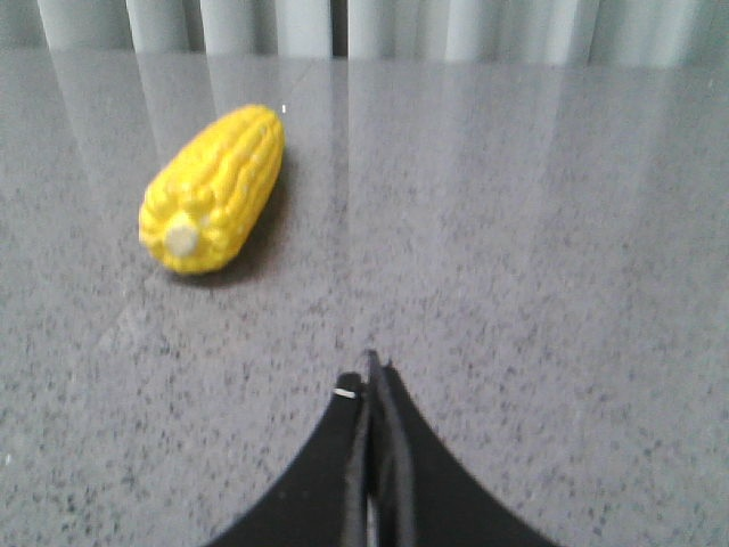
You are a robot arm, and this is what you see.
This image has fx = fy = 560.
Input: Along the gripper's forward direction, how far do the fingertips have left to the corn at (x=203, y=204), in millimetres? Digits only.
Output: 135
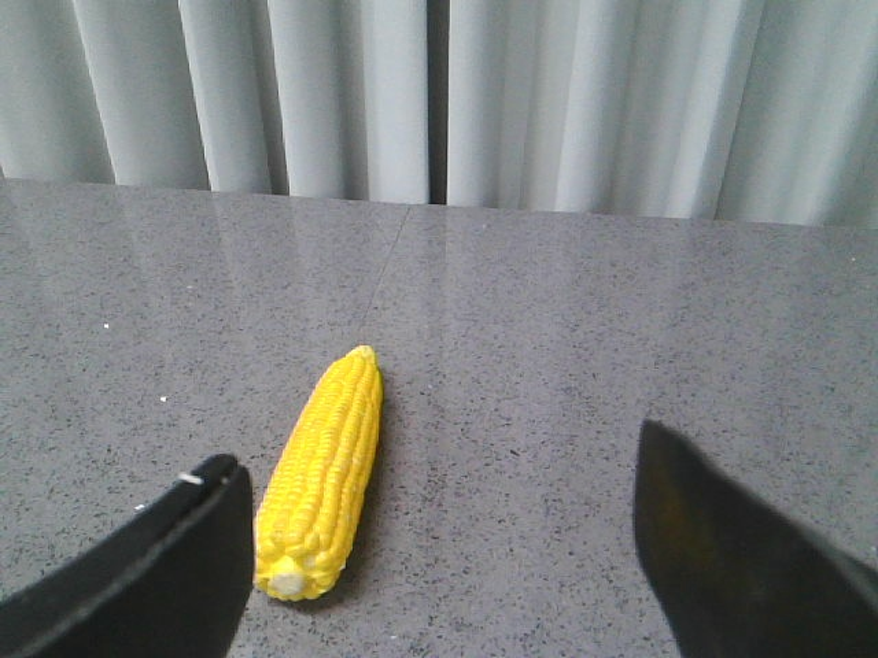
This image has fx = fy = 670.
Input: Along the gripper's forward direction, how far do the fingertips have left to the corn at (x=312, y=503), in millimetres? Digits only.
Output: 161
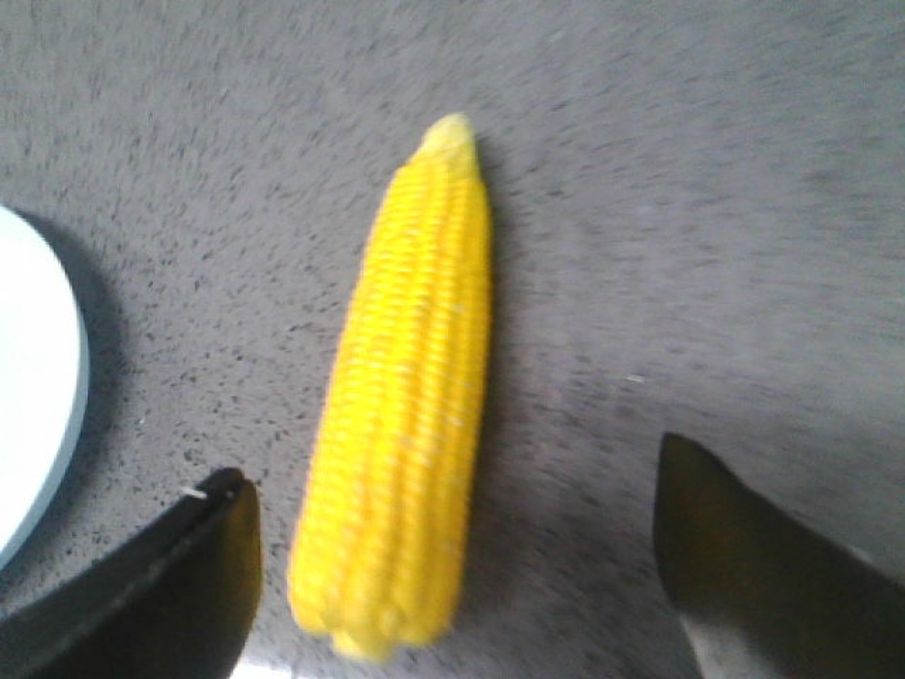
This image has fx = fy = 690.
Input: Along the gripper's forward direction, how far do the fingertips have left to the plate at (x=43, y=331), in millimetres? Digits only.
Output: 149
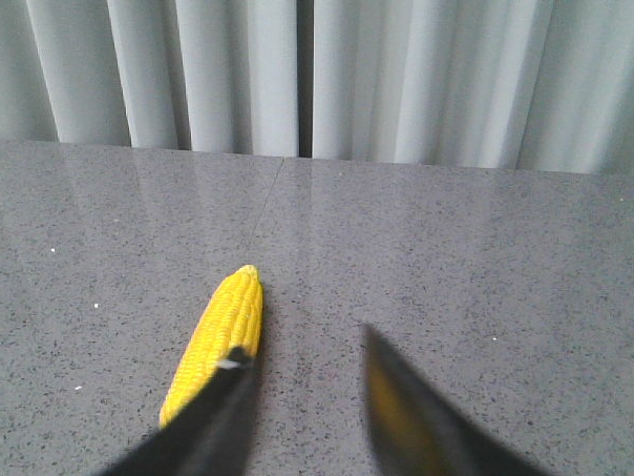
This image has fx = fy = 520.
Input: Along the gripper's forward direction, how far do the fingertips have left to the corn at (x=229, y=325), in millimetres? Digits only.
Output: 218
